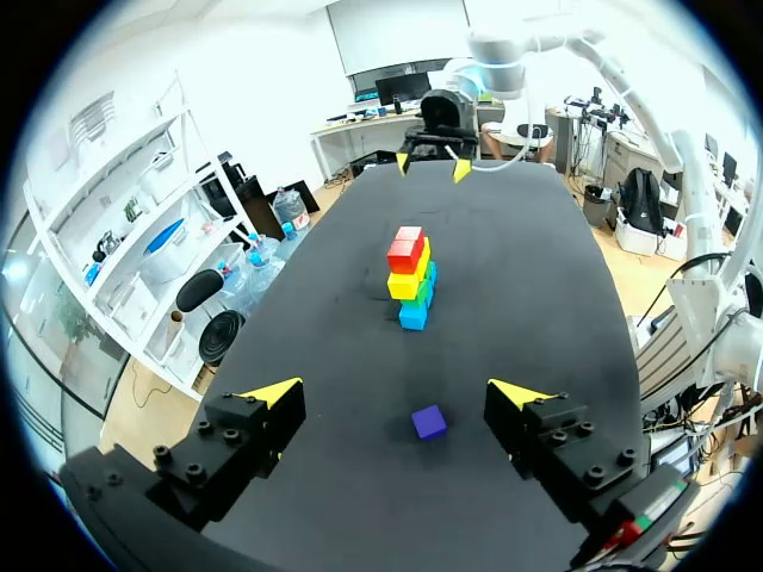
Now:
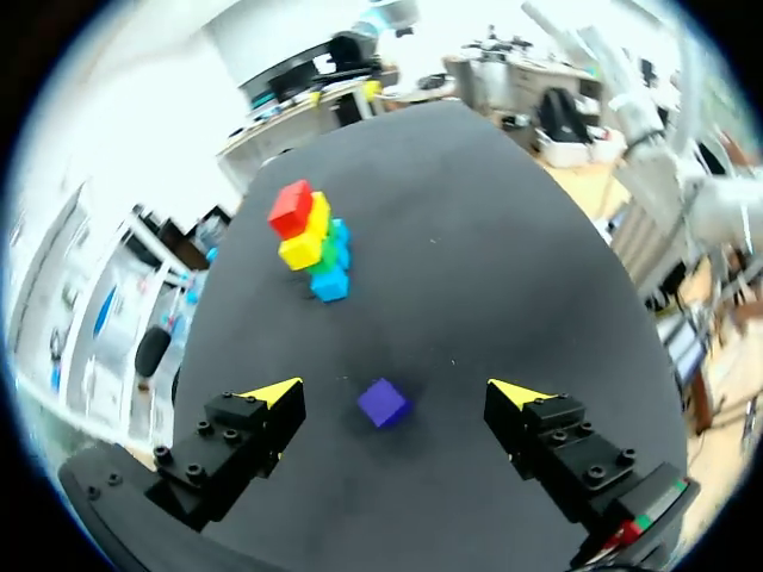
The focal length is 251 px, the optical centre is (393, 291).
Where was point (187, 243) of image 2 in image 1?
[262, 204]
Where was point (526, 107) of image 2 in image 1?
[612, 181]
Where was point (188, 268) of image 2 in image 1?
[256, 229]
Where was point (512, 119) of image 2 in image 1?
[596, 190]
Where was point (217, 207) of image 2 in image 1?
[301, 183]
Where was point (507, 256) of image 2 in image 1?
[554, 341]
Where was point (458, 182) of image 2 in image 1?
[536, 261]
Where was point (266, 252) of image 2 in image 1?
[351, 260]
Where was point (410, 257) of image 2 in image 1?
[481, 317]
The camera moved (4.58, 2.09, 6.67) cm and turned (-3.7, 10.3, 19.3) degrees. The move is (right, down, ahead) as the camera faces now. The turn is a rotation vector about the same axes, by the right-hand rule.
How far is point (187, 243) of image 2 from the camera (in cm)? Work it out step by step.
Same point in image 1: (262, 204)
Lens distortion: too large to triangulate
Estimated depth ≈ 140.6 cm
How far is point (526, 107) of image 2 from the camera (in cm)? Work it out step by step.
Same point in image 1: (612, 181)
Lens distortion: too large to triangulate
Estimated depth ≈ 139.0 cm
